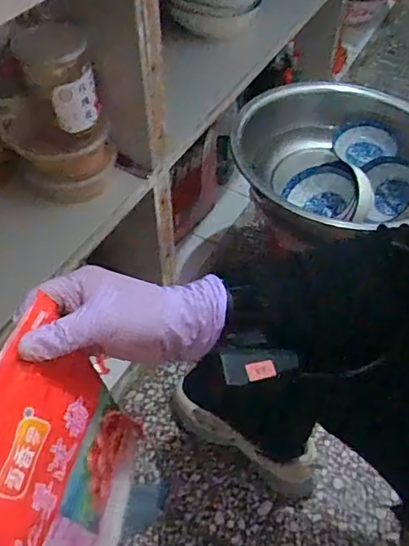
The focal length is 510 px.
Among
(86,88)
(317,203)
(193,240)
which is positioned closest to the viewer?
(86,88)

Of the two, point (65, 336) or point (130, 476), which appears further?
point (130, 476)

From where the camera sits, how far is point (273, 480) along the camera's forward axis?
2.748 ft

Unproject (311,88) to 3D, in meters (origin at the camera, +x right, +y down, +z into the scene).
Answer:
(0.189, -0.325, 0.872)

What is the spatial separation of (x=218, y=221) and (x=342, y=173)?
0.394 m

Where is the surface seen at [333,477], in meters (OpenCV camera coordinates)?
(0.211, 0.331, 0.845)

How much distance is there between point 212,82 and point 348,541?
833 mm

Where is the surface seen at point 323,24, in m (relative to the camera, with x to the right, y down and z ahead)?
(0.271, -0.568, 1.124)

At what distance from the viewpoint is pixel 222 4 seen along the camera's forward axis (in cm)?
81.5

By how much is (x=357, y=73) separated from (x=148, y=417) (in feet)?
4.101

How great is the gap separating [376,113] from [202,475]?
70.6 cm

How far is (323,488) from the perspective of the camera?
32.92 inches

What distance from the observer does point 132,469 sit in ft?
2.741

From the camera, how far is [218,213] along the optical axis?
111.9 cm

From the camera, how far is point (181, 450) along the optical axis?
867mm

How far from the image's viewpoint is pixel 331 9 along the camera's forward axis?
111.6 centimetres

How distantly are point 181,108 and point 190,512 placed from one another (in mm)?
731

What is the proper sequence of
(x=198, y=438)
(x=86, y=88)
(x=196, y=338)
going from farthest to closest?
(x=198, y=438), (x=86, y=88), (x=196, y=338)

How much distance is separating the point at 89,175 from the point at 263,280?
0.549 metres

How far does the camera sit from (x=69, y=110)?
56.8cm

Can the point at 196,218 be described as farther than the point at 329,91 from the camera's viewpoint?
Yes

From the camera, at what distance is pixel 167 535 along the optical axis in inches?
30.93
